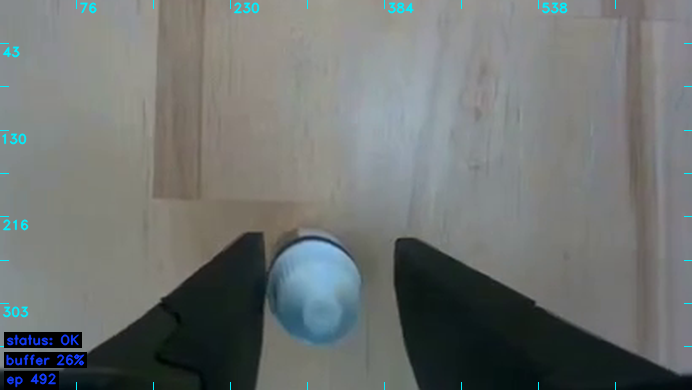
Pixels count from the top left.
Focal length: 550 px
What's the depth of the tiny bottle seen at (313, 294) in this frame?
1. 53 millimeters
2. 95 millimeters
2.
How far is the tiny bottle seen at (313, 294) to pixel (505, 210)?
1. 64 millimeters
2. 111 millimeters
1.
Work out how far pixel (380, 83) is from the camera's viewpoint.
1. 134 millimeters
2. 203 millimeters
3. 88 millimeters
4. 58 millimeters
1.
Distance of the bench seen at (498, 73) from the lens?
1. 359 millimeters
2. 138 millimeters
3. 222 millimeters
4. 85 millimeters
2.
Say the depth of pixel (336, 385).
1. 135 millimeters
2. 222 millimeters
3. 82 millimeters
1.
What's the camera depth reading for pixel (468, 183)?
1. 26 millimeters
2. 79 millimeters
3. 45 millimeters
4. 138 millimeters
4.
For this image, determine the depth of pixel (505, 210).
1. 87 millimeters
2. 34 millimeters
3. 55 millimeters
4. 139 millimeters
4.
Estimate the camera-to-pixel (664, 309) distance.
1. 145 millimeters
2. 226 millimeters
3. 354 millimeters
1.
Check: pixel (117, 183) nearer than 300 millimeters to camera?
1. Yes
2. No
1.
